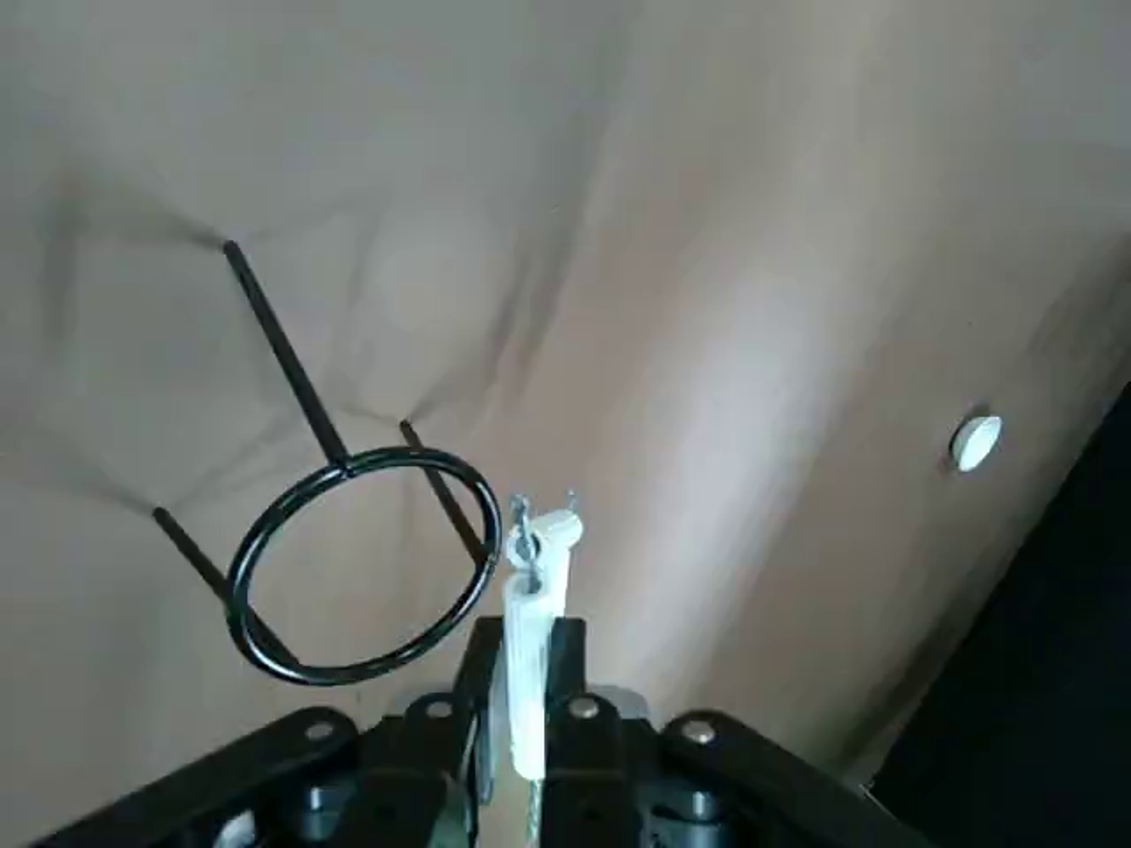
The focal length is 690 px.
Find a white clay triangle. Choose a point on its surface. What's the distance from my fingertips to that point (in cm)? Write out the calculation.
Where the fingertips would meet: pixel (532, 656), depth: about 15.6 cm
White clay triangle: pixel (529, 612), depth: about 14.3 cm
Forward = object depth - fingertip depth = 14.3 - 15.6 = -1.3 cm
Right of the fingertips: about 0.0 cm
Down from the fingertips: about -1.3 cm
Distance = sqrt(forward^2 + right^2 + down^2) = sqrt((-1.3)^2 + 0.0^2 + (-1.3)^2) = 1.8 cm
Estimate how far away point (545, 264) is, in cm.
33.1
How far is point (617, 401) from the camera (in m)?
0.404
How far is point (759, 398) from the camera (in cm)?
48.6
